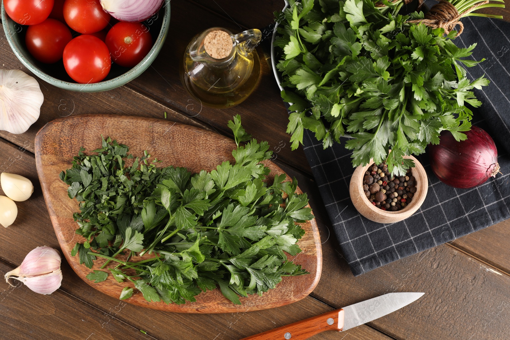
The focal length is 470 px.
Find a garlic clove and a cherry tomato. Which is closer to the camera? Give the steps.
Garlic clove: at (37, 263), depth ~ 44.4 cm
Cherry tomato: at (86, 59), depth ~ 39.5 cm
Compare the depths: 39.5 < 44.4
Closer to the camera: cherry tomato
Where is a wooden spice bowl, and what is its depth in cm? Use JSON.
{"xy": [381, 213], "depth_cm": 43.9}
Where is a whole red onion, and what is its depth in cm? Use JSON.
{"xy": [464, 158], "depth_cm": 43.8}
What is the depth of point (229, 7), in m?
0.467
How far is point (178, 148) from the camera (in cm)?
45.8
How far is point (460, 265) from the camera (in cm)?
49.2
